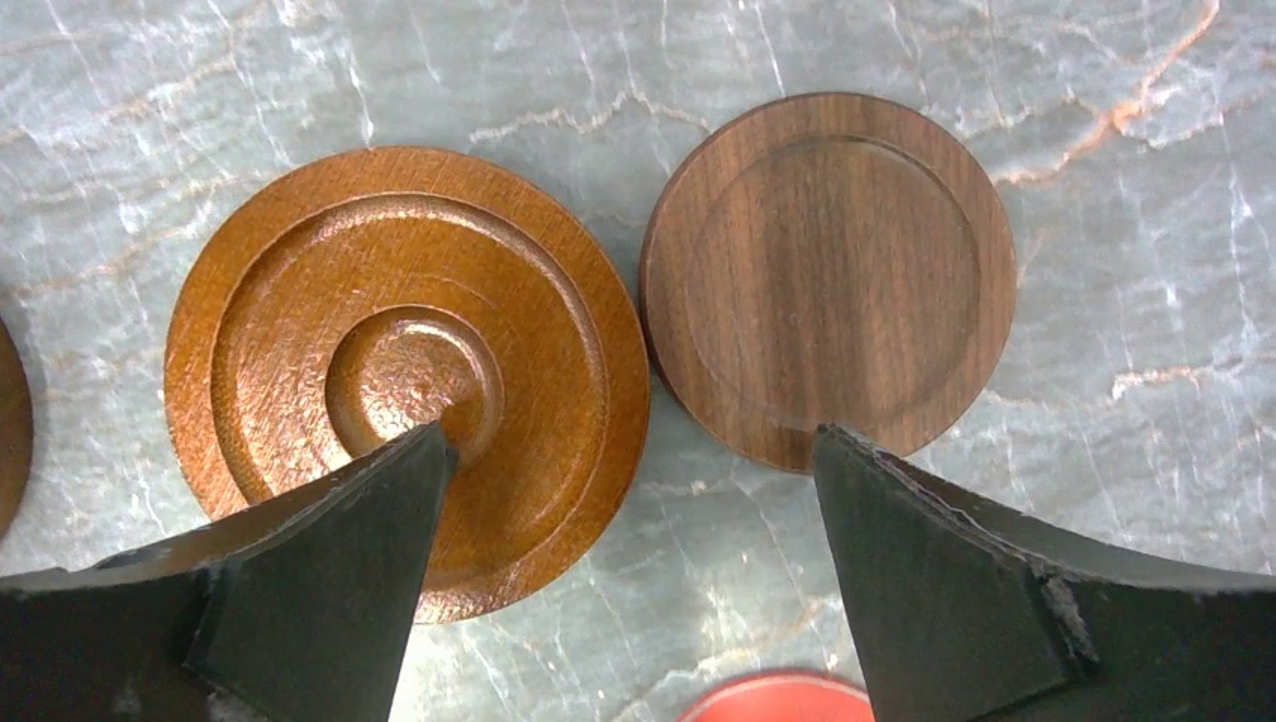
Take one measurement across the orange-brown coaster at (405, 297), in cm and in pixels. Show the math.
Real span ≈ 10.5 cm
Edges: (197, 262), (631, 480)
Span in pixels = sqrt((631 - 197)^2 + (480 - 262)^2) = 486 px
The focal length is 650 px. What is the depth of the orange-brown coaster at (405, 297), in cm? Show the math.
Distance = focal length * real span / span in pixels = 650 * 10.5 / 486 = 14.0 cm
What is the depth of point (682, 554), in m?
0.164
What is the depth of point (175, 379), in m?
0.140
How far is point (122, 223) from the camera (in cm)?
15.2
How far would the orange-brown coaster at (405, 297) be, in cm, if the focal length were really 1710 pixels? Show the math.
Distance = focal length * real span / span in pixels = 1710 * 10.5 / 486 = 36.9 cm
